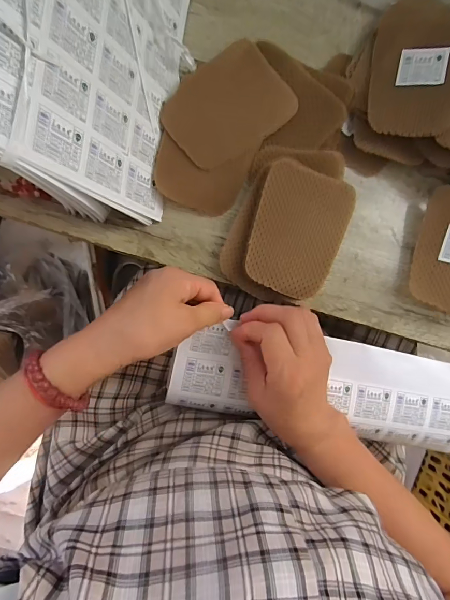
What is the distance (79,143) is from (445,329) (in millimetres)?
413

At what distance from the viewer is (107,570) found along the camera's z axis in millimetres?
183

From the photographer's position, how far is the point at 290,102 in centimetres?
39.1

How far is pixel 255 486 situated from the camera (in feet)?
0.807

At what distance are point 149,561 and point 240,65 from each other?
0.428 meters

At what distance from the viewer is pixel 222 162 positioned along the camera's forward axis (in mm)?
384

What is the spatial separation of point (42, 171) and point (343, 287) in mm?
304

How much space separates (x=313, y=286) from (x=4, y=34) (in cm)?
30.2

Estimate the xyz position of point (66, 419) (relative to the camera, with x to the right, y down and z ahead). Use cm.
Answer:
(-16.7, 12.7, 38.8)

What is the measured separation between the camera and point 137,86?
1.167 feet

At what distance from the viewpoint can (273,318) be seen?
30.1 centimetres

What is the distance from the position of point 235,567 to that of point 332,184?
337mm

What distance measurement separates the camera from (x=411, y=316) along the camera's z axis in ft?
1.329

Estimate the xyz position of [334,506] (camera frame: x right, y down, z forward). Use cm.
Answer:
(7.9, 15.0, 25.4)

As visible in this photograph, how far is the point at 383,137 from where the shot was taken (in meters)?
0.390

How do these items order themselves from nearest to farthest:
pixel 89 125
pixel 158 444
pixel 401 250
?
pixel 89 125 < pixel 158 444 < pixel 401 250

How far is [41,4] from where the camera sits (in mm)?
270

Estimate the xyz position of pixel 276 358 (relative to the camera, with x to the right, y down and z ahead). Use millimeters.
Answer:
(41, 47, 286)

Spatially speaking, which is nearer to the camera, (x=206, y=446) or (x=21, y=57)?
(x=21, y=57)

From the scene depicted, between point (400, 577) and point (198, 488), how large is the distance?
5.44 inches

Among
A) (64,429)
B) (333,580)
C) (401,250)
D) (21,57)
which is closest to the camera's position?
(333,580)

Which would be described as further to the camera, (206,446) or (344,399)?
(344,399)

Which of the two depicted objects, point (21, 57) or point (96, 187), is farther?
point (96, 187)
